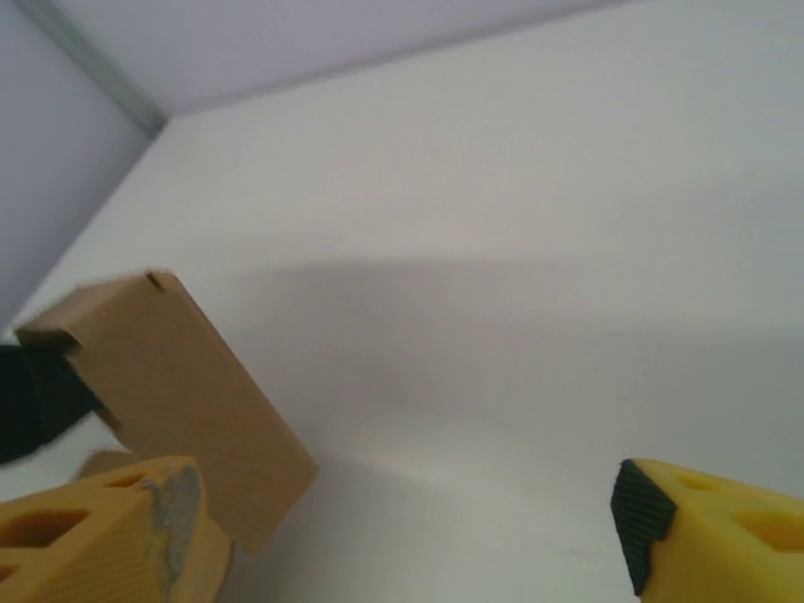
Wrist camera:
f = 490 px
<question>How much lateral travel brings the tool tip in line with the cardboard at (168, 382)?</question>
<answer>9.1 cm left.</answer>
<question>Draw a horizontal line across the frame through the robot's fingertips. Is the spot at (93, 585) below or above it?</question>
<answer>Below.</answer>
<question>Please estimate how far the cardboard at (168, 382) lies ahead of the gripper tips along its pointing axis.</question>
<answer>Approximately 8.5 cm.</answer>
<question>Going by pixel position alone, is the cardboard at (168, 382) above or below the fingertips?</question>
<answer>Above.</answer>
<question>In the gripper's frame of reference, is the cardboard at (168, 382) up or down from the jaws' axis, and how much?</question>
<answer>3.7 cm down.</answer>
